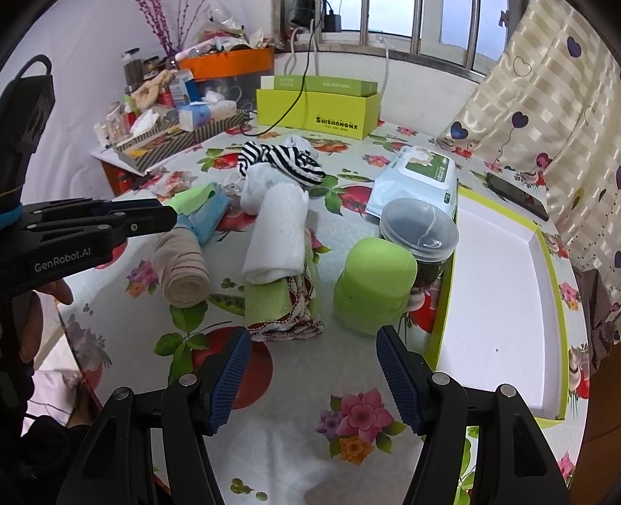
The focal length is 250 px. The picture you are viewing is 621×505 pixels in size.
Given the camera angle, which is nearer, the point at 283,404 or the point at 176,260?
the point at 283,404

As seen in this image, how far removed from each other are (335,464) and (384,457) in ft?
0.110

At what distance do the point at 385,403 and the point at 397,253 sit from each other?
0.107 meters

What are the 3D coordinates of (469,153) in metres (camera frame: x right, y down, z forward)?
(0.402, -0.259, 0.495)

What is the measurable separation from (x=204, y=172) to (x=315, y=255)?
26.6 cm

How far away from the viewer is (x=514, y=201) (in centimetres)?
35.6

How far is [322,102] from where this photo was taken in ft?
1.481

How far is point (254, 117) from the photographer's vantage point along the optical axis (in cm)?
59.7

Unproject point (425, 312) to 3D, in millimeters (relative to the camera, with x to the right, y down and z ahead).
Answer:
(102, 52, 196)

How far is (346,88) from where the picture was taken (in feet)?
1.345

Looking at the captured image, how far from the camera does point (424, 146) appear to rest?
494mm

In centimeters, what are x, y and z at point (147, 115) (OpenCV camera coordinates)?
(-51.0, -44.1, 55.6)

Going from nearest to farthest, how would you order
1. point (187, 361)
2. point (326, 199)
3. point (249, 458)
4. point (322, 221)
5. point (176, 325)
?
point (249, 458), point (187, 361), point (176, 325), point (322, 221), point (326, 199)

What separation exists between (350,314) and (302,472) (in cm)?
11.8

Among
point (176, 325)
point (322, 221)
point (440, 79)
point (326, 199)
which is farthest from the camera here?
point (440, 79)

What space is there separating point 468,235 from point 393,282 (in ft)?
0.654

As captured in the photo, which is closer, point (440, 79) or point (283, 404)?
point (283, 404)

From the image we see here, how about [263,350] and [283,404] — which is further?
[263,350]

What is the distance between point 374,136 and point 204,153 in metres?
0.368

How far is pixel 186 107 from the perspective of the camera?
0.500 metres

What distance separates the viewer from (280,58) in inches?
23.20

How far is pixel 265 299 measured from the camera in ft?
0.561

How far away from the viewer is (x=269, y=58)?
57.2cm
